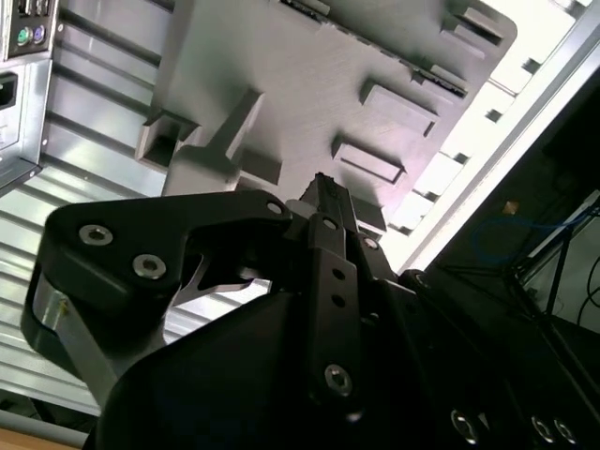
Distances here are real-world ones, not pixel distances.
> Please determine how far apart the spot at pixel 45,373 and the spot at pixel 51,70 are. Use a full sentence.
The Euclidean distance from the spot at pixel 45,373 to the spot at pixel 51,70 measures 0.392 m.
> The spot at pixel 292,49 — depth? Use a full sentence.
The spot at pixel 292,49 lies at roughly 0.256 m from the camera.
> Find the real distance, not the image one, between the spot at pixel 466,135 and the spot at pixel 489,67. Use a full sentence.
distance from the spot at pixel 466,135 to the spot at pixel 489,67 is roughly 0.051 m
